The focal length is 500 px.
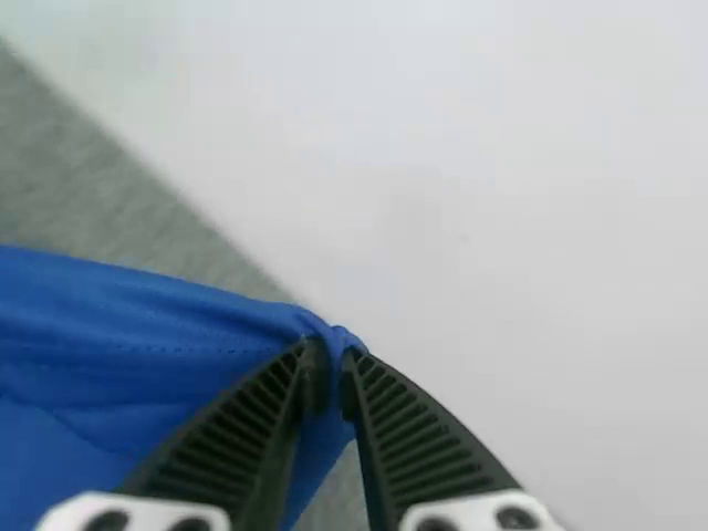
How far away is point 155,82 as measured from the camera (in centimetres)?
37.6

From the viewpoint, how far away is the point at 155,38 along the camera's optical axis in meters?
0.38

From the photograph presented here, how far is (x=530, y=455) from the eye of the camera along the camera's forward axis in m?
0.36

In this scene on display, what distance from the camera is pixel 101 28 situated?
37.3 cm

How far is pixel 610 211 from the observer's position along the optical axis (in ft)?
1.13

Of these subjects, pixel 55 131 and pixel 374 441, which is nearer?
pixel 374 441

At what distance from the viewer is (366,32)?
36.4 cm

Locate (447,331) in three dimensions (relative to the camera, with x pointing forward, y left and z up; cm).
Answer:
(36.3, -7.1, -5.1)

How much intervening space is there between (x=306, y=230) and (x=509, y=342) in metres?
0.17

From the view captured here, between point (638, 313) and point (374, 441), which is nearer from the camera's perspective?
point (374, 441)

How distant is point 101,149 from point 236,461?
0.30 meters

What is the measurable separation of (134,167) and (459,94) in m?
0.23

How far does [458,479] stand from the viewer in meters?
0.08

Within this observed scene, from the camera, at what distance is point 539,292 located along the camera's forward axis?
352mm

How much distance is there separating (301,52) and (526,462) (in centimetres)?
33.7

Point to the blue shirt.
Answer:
[110, 343]

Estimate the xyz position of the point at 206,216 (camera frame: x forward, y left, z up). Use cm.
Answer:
(35.9, 10.3, 3.2)
